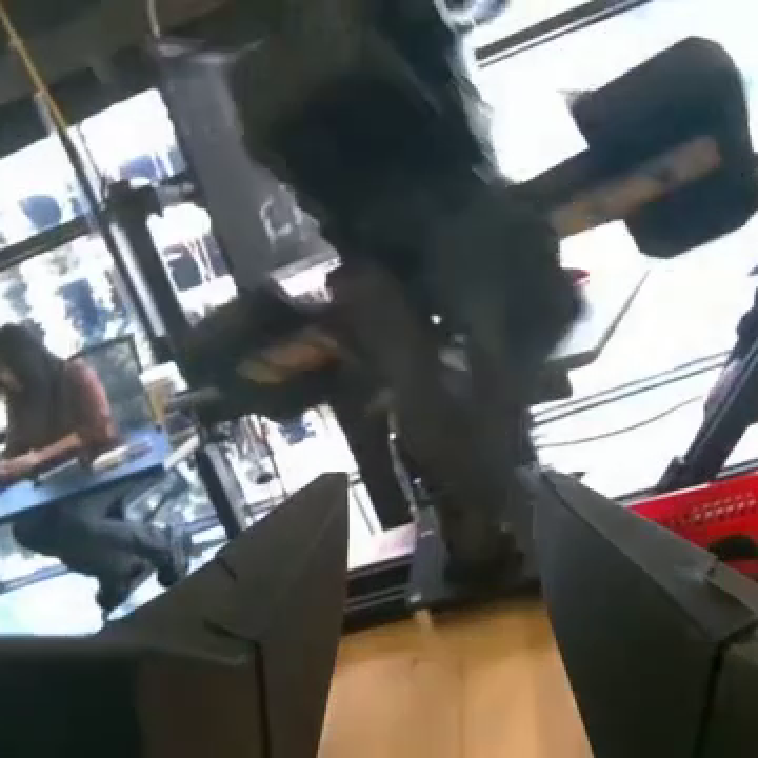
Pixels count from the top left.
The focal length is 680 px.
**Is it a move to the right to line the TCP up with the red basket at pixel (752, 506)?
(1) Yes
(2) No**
1

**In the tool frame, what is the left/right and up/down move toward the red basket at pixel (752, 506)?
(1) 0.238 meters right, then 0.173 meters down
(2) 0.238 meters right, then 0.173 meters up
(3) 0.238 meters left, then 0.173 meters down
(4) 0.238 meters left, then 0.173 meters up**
1

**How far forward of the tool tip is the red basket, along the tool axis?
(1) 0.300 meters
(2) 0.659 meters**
1

